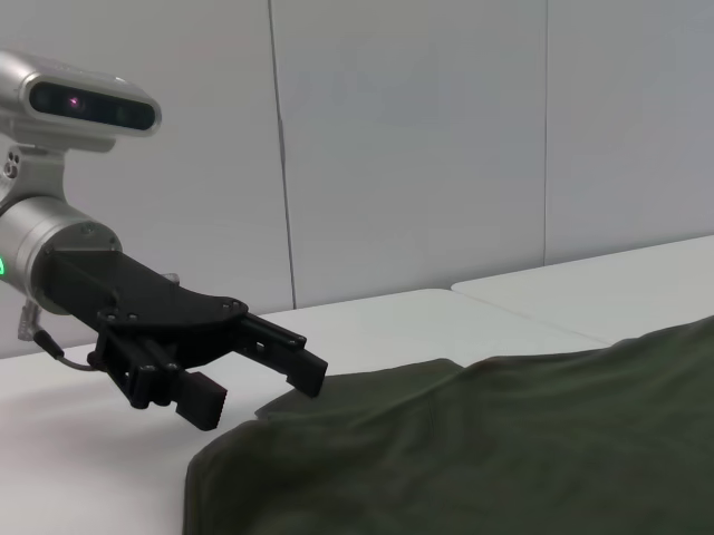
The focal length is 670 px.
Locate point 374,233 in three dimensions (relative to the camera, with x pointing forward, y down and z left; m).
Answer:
(0.896, -0.048, -0.014)

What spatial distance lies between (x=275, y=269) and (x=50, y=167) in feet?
1.280

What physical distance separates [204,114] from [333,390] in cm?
38.5

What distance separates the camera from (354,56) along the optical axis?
836mm

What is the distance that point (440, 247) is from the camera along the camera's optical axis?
94.4 centimetres

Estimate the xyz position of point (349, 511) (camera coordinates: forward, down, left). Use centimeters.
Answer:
(37.5, 13.3, 0.8)

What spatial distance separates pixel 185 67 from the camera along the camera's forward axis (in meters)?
0.757

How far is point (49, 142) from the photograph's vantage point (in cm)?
46.7

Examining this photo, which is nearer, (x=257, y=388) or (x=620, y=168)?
(x=257, y=388)

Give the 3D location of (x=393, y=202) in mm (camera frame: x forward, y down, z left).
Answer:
(899, -90, -40)

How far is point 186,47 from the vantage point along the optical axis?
29.64 inches

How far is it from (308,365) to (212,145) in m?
0.425

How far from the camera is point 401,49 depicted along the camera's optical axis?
0.861 m

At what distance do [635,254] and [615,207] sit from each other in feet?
0.260

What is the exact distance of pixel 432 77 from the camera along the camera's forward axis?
2.910ft

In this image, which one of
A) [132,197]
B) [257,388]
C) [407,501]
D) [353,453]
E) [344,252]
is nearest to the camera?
[407,501]

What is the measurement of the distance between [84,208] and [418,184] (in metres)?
0.417

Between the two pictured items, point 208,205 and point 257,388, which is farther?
point 208,205

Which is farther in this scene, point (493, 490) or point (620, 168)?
point (620, 168)

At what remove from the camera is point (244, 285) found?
2.730 ft

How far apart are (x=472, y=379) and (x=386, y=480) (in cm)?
16.1

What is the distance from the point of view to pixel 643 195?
1083mm

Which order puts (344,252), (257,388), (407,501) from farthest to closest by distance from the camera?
(344,252), (257,388), (407,501)
